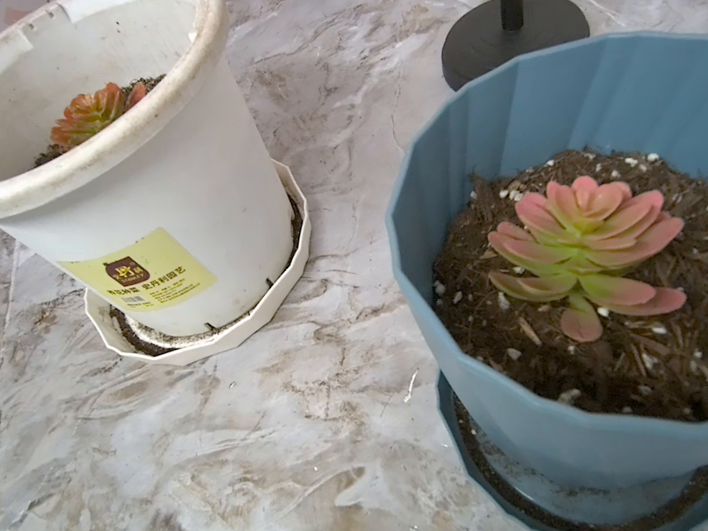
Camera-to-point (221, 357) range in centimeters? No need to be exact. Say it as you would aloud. Twenty-nine centimetres.
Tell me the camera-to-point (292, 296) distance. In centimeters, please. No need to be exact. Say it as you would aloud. Thirty centimetres.
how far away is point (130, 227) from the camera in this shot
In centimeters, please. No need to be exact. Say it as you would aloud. Twenty-one centimetres.
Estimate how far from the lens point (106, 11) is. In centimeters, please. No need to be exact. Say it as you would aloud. Twenty-eight centimetres.
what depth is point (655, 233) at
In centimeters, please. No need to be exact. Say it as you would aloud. Fifteen centimetres.
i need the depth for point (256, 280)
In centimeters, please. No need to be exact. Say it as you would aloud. Twenty-eight centimetres.
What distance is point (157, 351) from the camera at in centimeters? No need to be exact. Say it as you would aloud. Thirty centimetres.
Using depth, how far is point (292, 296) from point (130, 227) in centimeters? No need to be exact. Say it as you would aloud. Eleven centimetres.
